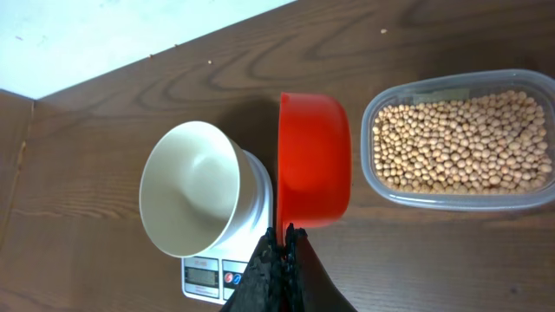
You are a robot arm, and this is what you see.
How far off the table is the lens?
355 millimeters
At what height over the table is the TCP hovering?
267 millimeters
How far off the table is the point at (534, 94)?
59 millimeters
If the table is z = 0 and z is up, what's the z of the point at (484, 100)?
51 millimeters
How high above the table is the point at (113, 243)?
0 millimeters
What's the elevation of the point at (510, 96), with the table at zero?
53 millimeters
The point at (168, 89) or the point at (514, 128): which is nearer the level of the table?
the point at (168, 89)
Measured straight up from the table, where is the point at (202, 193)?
38 millimeters
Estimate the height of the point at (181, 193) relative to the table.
50 millimeters
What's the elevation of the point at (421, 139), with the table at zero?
56 millimeters
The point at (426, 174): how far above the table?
57 millimeters
